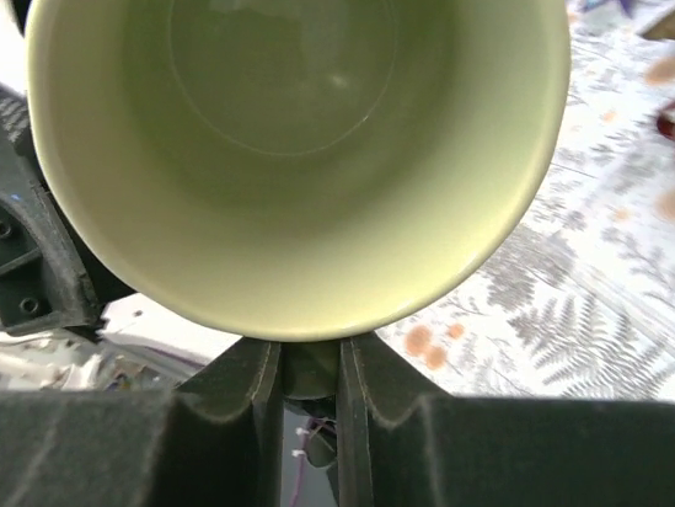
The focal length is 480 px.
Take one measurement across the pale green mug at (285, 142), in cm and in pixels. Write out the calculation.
Real size ≈ 9.4 cm
Edge pixels: (36, 142), (555, 142)
Size in the image = 555 - 36 = 519 px
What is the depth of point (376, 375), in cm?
8.5
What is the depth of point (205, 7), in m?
0.139
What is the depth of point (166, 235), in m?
0.106
